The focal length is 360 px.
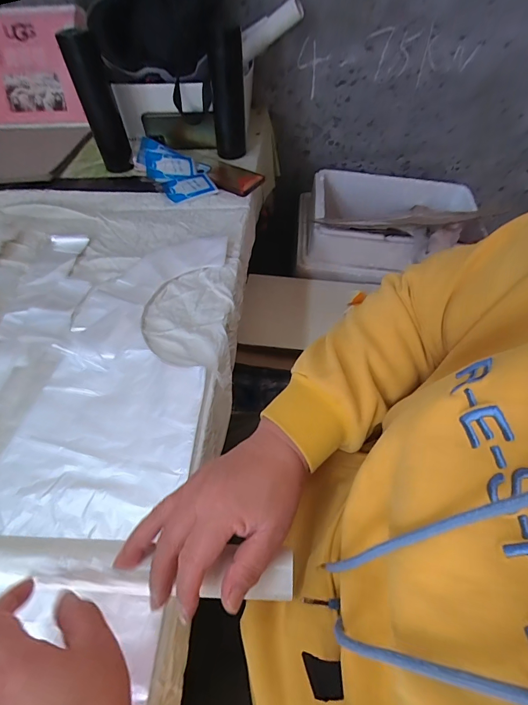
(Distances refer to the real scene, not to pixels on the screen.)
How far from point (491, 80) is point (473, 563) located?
992 millimetres

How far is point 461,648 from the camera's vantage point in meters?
0.159

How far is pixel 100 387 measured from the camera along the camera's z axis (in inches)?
16.89

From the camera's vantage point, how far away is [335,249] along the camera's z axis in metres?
0.855

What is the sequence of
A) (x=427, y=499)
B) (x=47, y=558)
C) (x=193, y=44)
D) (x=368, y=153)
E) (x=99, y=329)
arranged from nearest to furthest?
(x=427, y=499) → (x=47, y=558) → (x=99, y=329) → (x=193, y=44) → (x=368, y=153)

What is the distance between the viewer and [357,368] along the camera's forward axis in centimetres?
31.0

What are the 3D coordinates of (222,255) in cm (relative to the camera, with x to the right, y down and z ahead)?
(-6.4, -15.2, 56.2)

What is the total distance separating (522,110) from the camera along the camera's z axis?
33.03 inches

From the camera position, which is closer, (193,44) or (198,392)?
(198,392)

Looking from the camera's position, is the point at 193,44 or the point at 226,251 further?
the point at 193,44

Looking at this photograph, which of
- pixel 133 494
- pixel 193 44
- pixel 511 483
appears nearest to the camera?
pixel 511 483

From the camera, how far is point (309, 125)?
0.877m

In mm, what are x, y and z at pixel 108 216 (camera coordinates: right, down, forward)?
(-274, -239, 630)

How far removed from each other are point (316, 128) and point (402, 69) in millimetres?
209

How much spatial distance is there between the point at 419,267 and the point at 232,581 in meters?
0.302

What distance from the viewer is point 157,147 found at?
689 millimetres

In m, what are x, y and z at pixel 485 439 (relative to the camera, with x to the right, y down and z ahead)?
(0.113, 0.044, 0.182)

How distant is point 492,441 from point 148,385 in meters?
0.356

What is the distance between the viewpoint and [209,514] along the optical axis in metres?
0.263

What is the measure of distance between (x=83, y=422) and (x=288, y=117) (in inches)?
33.37

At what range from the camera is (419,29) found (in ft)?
2.150

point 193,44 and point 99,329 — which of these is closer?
point 99,329

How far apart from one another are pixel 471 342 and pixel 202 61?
2.341ft
